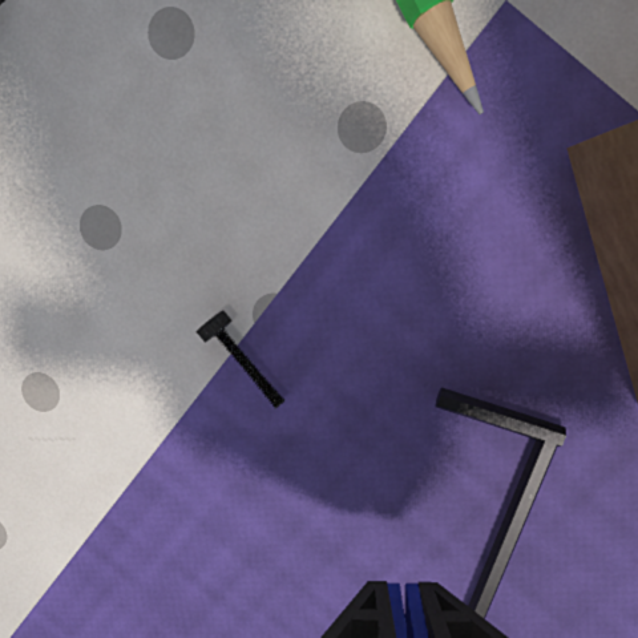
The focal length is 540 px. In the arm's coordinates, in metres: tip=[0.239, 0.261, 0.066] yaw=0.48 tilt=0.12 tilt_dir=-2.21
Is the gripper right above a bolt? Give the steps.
Bolt: pixel (238, 354)
Spot straight below the gripper: (403, 536)
Offset right in the picture ≈ -0.035 m
Offset up in the picture ≈ 0.042 m
Picture right, in the arm's axes = (cos(yaw), sin(yaw)) = (cos(0.48), sin(0.48)) = (0.887, 0.462)
Picture up, in the arm's axes = (-sin(yaw), cos(yaw)) = (-0.462, 0.887)
Move = offset right × picture right + offset up × picture up = -0.035 × (0.887, 0.462) + 0.042 × (-0.462, 0.887) = (-0.050, 0.021) m
New position = tip + move = (0.239, 0.261) + (-0.050, 0.021) = (0.189, 0.282) m
Distance to move = √((-0.050)² + 0.021²) = 0.054 m
Lined up (within 0.02 m)? 0.054 ≥ 0.02, so no
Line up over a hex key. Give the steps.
Hex key: pixel (525, 485)
Spot straight below the gripper: (403, 536)
Offset right in the picture ≈ 0.024 m
Offset up in the picture ≈ 0.016 m
Picture right, in the arm's axes = (cos(yaw), sin(yaw)) = (cos(0.48), sin(0.48)) = (0.887, 0.462)
Picture up, in the arm's axes = (-sin(yaw), cos(yaw)) = (-0.462, 0.887)
Move = offset right × picture right + offset up × picture up = 0.024 × (0.887, 0.462) + 0.016 × (-0.462, 0.887) = (0.014, 0.025) m
New position = tip + move = (0.239, 0.261) + (0.014, 0.025) = (0.253, 0.286) m
Distance to move = √(0.014² + 0.025²) = 0.029 m
Lined up already (within 0.02 m)? 0.029 ≥ 0.02, so no
